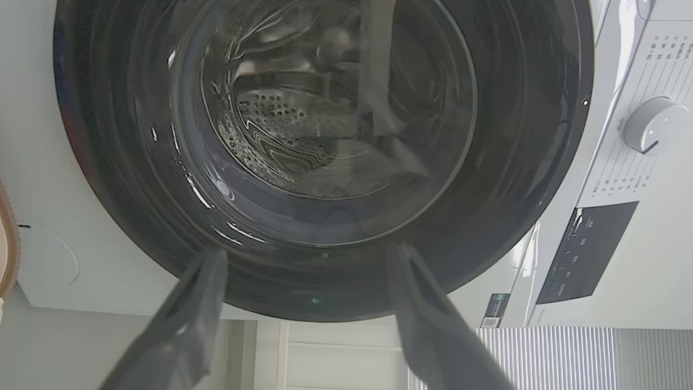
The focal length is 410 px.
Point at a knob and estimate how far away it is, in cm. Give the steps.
Position in the image: (654, 123)
Endpoints: (635, 149), (670, 99)
Span in the image = √((670 - 635)² + (149 - 99)²) = 61 px
True span ≈ 5.6 cm
Depth = focal length · true span / span in the image = 410 · 5.6 / 61 = 37.6 cm
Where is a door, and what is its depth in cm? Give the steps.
Position in the image: (126, 149)
Endpoints: (66, 130), (583, 130)
Span in the image = 583 - 66 = 517 px
True span ≈ 49.7 cm
Depth = focal length · true span / span in the image = 410 · 49.7 / 517 = 39.4 cm
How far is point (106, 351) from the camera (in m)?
0.89
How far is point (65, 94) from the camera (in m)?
0.39
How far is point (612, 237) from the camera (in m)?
0.51
